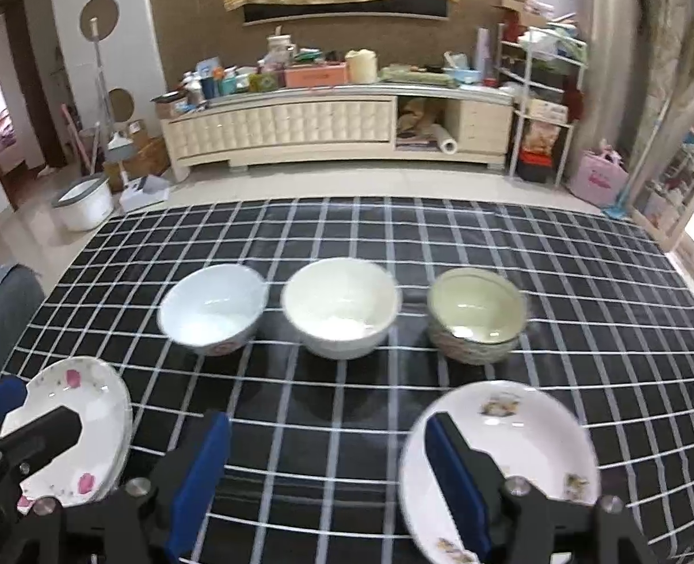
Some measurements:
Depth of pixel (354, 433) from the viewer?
The camera is 28.5 cm from pixel (354, 433).
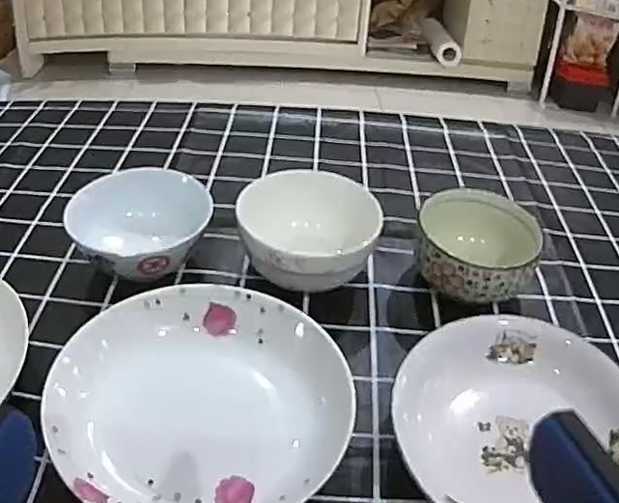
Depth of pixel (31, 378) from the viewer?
The camera is 36.5 cm from pixel (31, 378).
